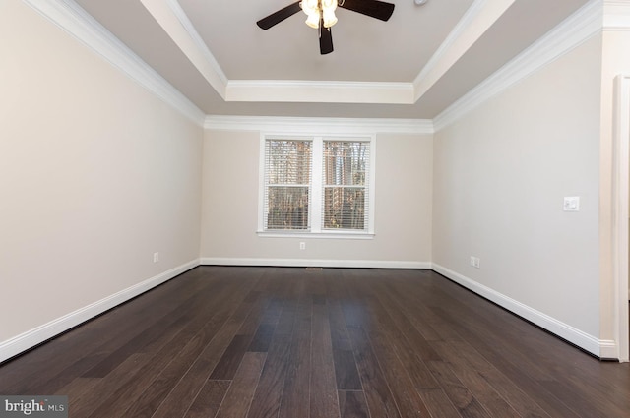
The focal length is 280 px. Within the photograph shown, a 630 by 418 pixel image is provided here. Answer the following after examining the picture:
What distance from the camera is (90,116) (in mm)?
2393

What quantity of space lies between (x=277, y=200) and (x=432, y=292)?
110 inches

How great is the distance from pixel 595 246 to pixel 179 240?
14.5 ft

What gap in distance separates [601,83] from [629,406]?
6.56 ft

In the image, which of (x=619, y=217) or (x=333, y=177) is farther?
(x=333, y=177)

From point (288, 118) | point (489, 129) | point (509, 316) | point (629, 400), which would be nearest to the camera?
point (629, 400)

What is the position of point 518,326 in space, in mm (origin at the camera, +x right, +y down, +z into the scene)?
(1773, 1021, 2463)

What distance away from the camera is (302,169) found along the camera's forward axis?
16.0 feet

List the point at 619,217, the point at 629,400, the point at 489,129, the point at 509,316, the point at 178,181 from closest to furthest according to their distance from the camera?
the point at 629,400, the point at 619,217, the point at 509,316, the point at 489,129, the point at 178,181

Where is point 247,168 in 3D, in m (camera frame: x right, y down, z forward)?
(-1.14, -0.68, 4.77)

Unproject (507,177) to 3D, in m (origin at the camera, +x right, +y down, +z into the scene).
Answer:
(1.99, -0.33, 2.91)

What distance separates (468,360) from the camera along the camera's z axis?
1.85 meters

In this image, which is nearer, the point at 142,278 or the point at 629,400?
the point at 629,400

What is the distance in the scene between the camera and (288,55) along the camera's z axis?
3285 mm

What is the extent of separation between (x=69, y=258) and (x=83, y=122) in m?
1.10

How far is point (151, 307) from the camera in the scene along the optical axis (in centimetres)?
276

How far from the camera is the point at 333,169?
4.88 metres

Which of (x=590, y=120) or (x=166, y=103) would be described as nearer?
(x=590, y=120)

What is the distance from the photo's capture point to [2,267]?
174 cm

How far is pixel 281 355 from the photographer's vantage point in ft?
6.13

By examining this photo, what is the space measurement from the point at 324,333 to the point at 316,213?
276 cm

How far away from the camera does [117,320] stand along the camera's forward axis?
2.43 metres

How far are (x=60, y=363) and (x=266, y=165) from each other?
11.8 ft
